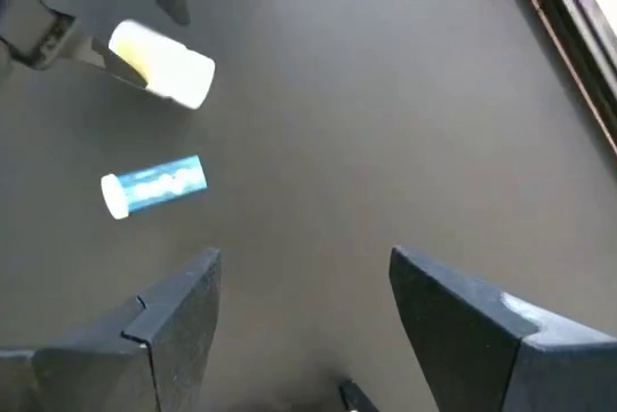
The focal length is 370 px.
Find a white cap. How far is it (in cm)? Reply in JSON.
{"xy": [176, 69], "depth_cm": 23.0}
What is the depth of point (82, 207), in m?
0.248
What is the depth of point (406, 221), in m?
0.275
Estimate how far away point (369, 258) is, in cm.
27.0
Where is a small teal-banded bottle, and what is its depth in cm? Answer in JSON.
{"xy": [151, 187], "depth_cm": 23.9}
